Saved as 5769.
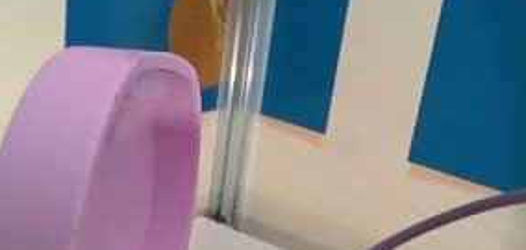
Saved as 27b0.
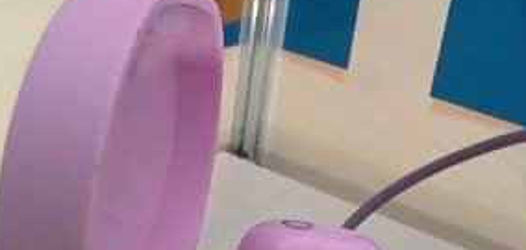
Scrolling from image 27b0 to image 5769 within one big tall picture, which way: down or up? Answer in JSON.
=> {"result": "up"}
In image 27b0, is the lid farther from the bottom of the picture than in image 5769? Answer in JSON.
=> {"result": "yes"}
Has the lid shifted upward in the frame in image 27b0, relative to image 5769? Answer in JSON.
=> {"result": "yes"}
